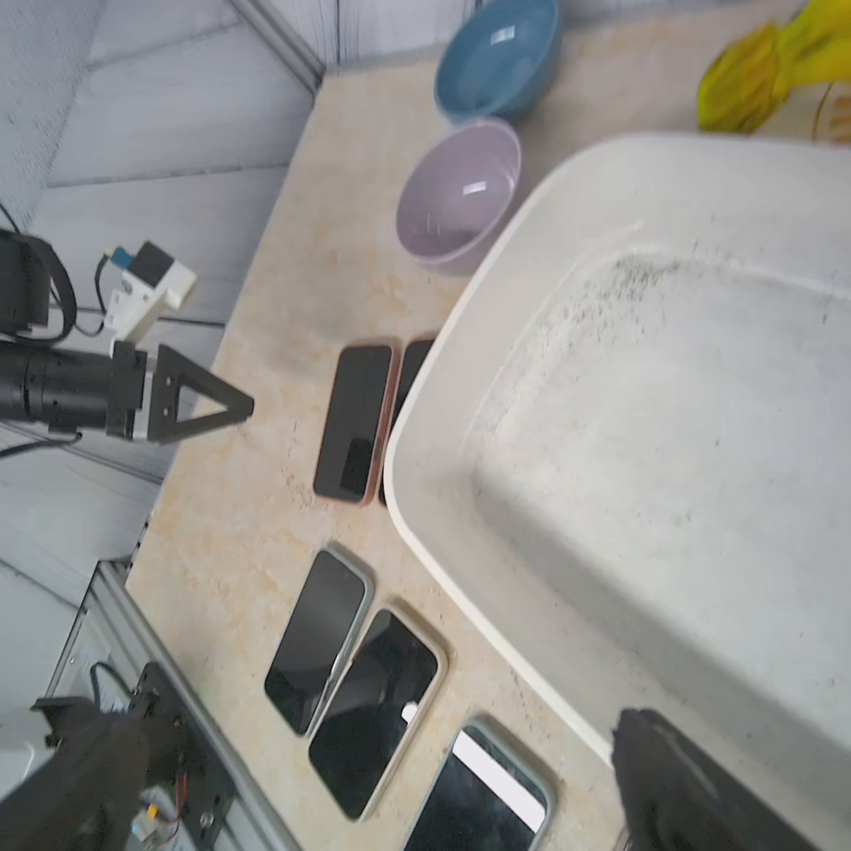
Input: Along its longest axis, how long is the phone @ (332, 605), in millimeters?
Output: 150 mm
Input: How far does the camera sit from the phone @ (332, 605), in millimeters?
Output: 449 mm
